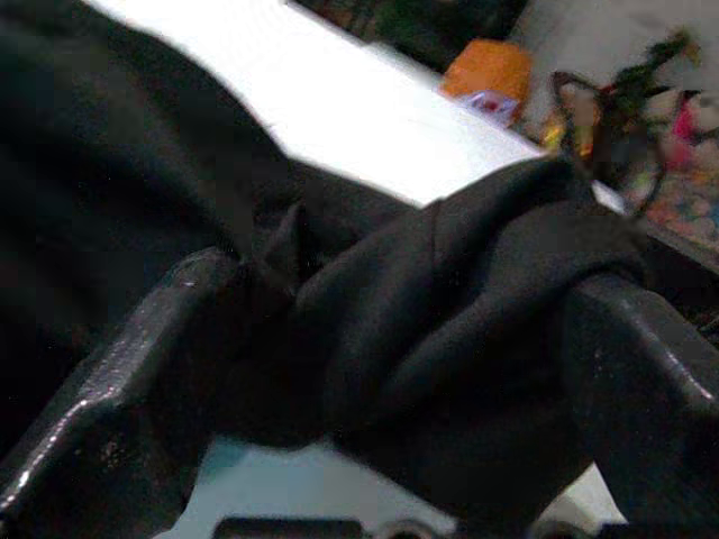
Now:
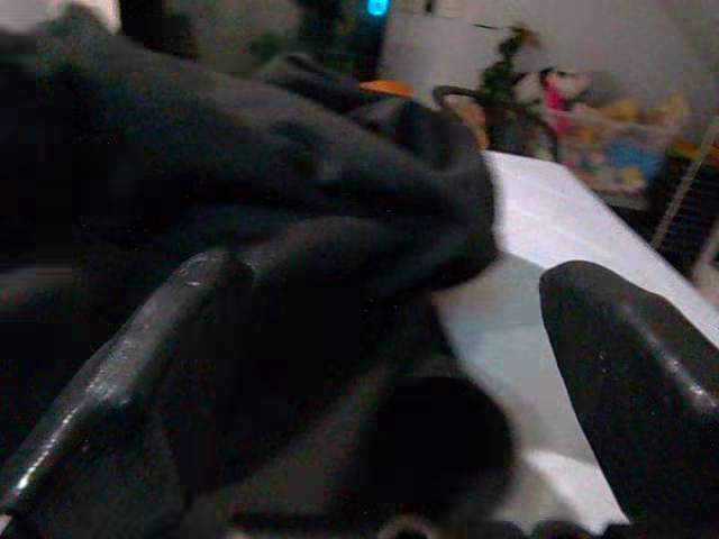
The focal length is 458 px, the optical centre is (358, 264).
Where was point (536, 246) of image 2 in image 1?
hidden
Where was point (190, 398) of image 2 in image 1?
on the gripper
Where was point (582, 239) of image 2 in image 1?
hidden
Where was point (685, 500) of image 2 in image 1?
on the gripper
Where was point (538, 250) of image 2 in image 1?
hidden
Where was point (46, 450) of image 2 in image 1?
on the gripper
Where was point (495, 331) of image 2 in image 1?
hidden
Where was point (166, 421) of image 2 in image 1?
on the gripper
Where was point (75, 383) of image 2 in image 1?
on the gripper
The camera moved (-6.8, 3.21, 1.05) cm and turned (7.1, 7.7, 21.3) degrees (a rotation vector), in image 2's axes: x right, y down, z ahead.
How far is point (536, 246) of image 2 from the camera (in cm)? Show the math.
In image 1: hidden, so can't triangulate
Depth ≈ 32.8 cm
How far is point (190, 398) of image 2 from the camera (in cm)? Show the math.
In image 1: it moves with the camera, so can't triangulate
Depth ≈ 6.8 cm
